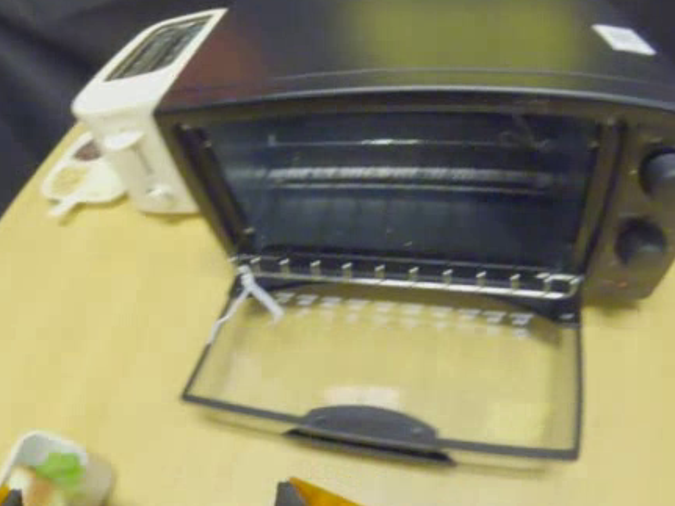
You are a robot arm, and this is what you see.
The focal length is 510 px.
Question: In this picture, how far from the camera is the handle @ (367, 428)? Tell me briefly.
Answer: The camera depth at the handle @ (367, 428) is 12 inches.

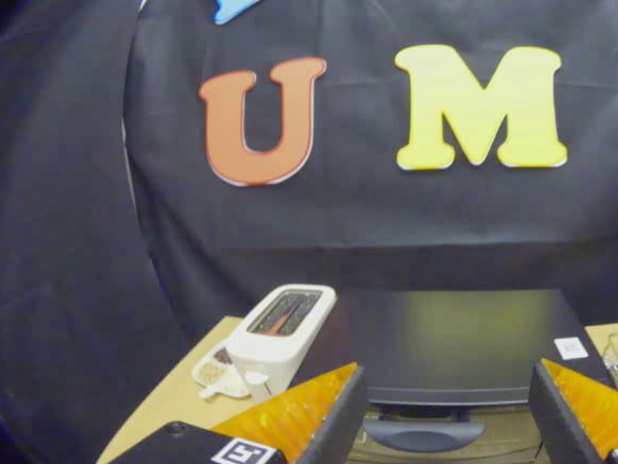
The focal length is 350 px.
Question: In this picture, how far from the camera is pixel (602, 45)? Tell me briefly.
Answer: The camera depth at pixel (602, 45) is 17 inches.

